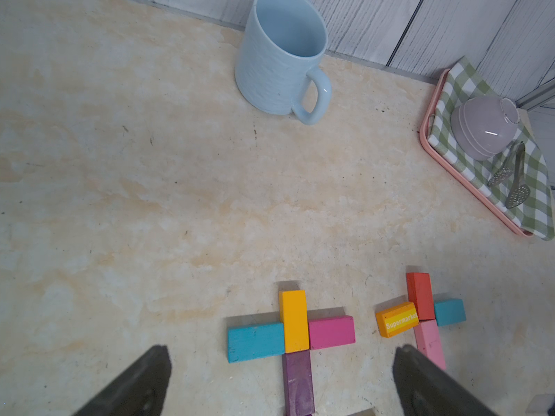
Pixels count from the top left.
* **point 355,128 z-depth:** 15.0 inches
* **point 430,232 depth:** 14.9 inches
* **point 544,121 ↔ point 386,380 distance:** 27.1 inches
